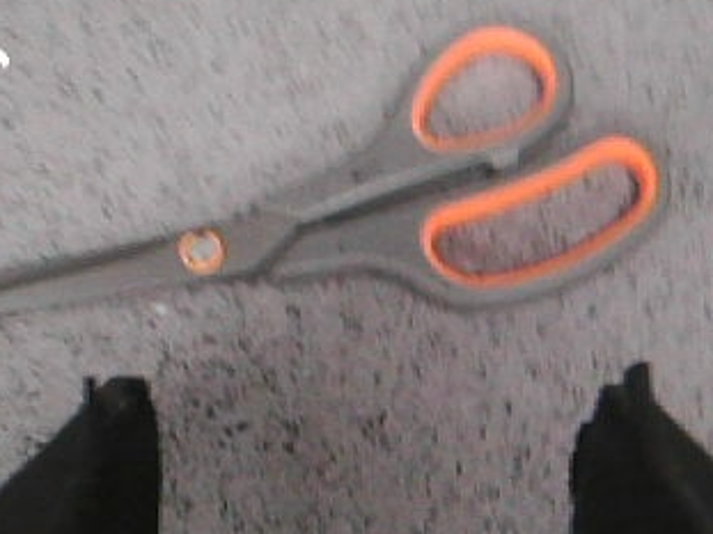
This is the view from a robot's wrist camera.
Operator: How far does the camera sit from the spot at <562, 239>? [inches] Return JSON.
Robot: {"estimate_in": 11.5}
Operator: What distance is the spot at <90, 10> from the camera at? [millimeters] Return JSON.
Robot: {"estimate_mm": 311}
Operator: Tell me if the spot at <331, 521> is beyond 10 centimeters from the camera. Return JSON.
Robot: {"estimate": true}
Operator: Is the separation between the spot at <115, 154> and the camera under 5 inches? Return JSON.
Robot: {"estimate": false}
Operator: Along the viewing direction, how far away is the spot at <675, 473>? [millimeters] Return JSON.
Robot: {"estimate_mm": 96}
